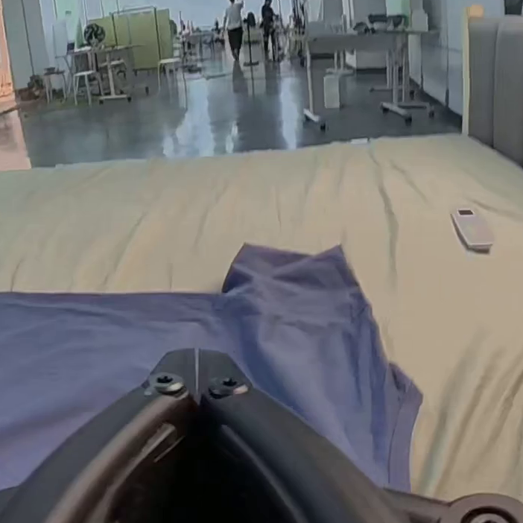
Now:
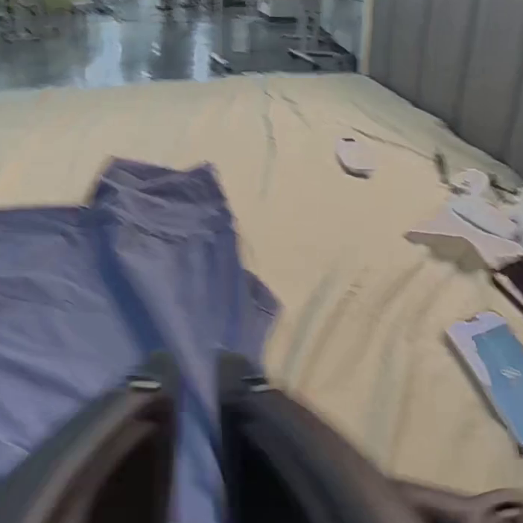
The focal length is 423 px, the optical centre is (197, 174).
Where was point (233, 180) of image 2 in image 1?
[360, 263]
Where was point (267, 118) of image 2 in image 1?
[383, 190]
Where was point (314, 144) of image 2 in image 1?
[433, 219]
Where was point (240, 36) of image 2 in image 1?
[331, 91]
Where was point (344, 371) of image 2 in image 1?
[482, 456]
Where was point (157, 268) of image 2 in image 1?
[301, 360]
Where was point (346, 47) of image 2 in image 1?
[438, 97]
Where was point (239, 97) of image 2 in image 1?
[350, 168]
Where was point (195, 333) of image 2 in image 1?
[344, 426]
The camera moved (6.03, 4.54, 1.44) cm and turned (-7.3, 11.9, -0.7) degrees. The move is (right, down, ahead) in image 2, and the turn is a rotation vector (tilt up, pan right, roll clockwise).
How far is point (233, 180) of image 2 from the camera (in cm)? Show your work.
In image 1: (360, 263)
Lens distortion: too large to triangulate
Estimated depth: about 62.1 cm
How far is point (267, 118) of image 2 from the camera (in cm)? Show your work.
In image 1: (383, 190)
Lens distortion: too large to triangulate
Estimated depth: about 85.1 cm
